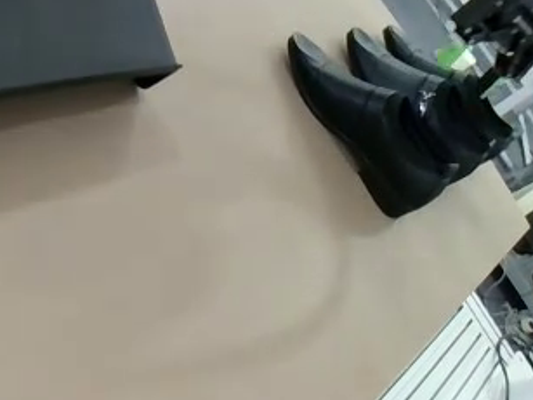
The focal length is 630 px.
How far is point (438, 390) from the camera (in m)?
0.923
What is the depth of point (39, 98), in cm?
49.4
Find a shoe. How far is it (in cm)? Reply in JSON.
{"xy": [379, 126], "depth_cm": 72.9}
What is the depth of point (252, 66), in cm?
72.4
